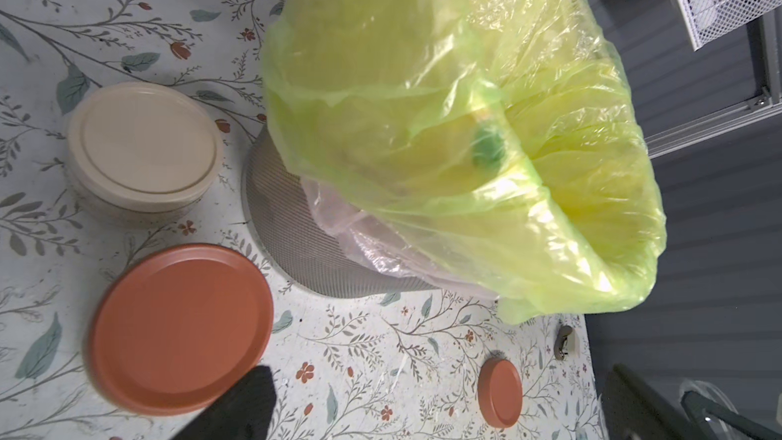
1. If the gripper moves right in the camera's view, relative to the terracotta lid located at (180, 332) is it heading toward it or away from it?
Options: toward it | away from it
away from it
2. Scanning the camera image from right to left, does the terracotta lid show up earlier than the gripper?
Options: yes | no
no
